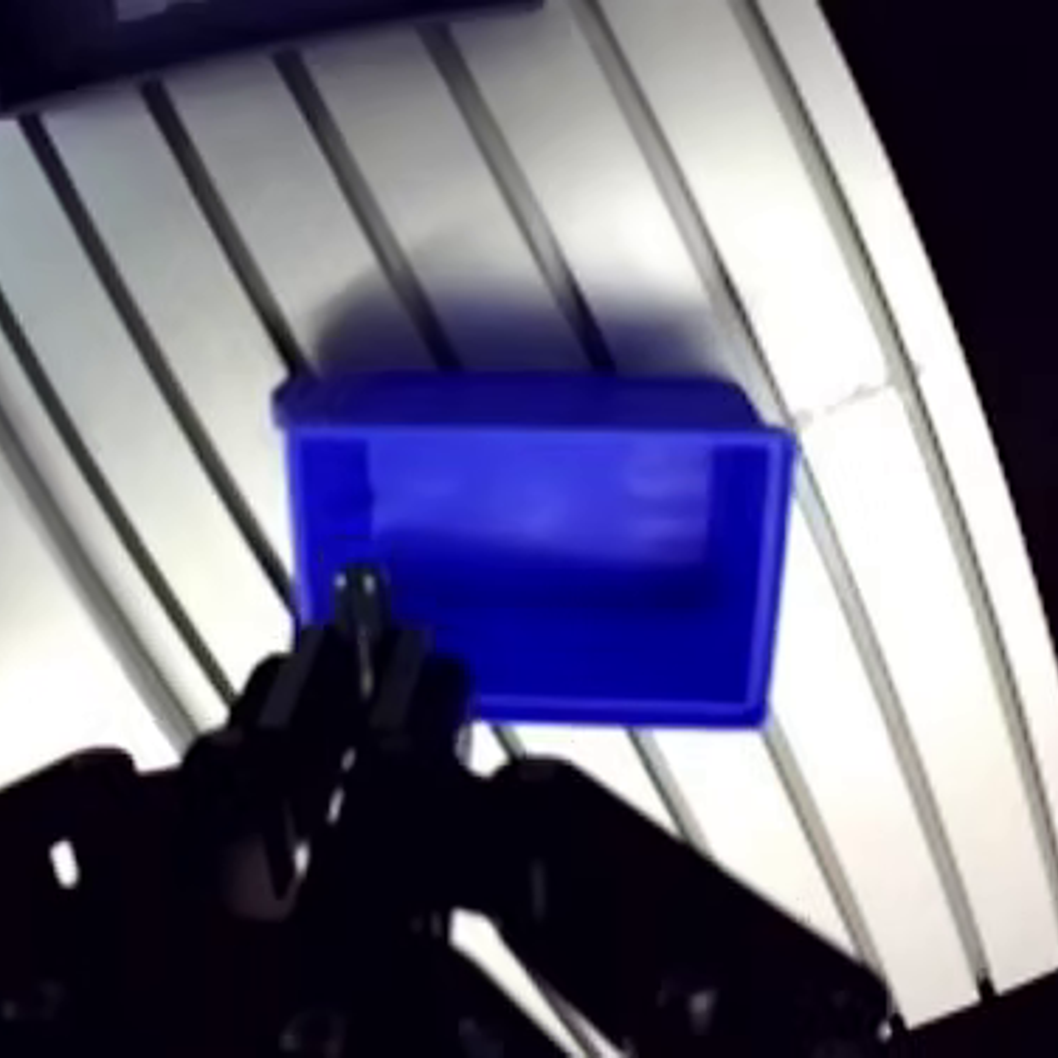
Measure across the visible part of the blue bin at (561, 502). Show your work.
True size ≈ 16.5 cm
Opposite edges: (296, 538), (780, 557)
Apparent size = √((780 - 296)² + (557 - 538)²) = 484 px
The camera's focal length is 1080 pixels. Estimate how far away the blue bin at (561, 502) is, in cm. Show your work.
Depth = focal length × true size / apparent size = 1080 × 16.5 / 484 = 36.8 cm
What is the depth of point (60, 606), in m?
0.41
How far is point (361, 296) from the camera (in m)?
0.37
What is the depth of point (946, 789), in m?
0.45
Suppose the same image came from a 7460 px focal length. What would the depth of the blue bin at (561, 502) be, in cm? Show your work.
Depth = focal length × true size / apparent size = 7460 × 16.5 / 484 = 254.3 cm
